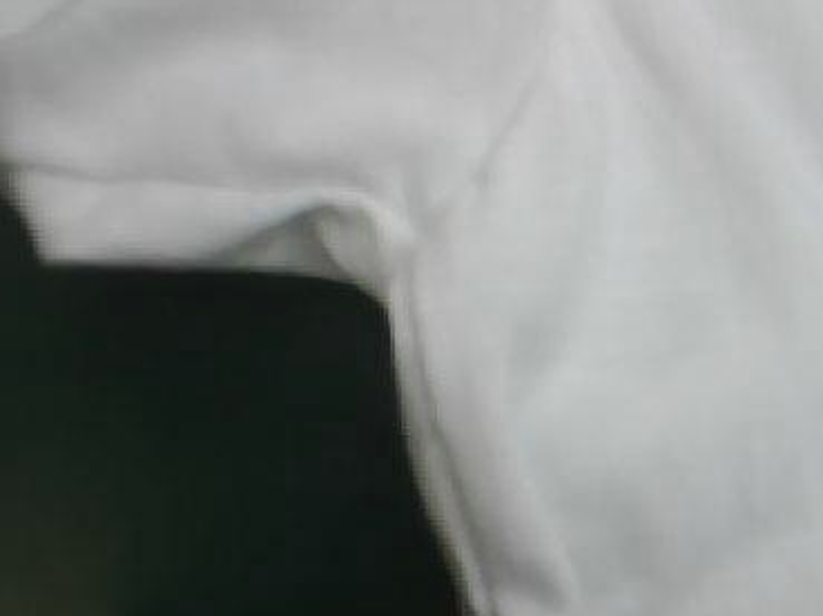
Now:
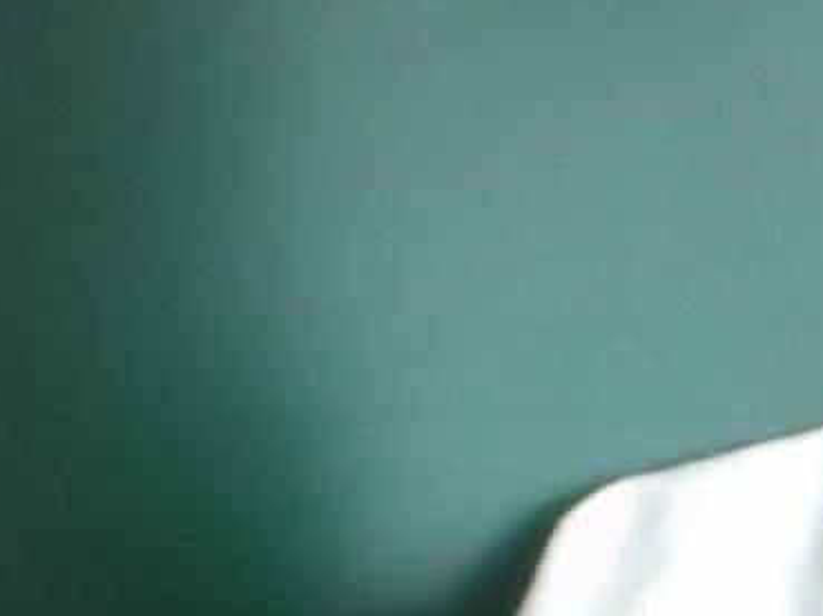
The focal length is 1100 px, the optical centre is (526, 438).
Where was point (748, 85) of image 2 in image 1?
out of view
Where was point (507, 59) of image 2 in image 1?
out of view
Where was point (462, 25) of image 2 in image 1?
out of view
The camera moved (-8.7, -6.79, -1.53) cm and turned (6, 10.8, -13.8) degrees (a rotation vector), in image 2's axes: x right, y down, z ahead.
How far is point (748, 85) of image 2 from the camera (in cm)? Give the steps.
Match in image 1: out of view, so can't triangulate
Depth by eye ~ 15.7 cm
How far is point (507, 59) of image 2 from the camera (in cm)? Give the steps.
Match in image 1: out of view, so can't triangulate
Depth by eye ~ 14.9 cm
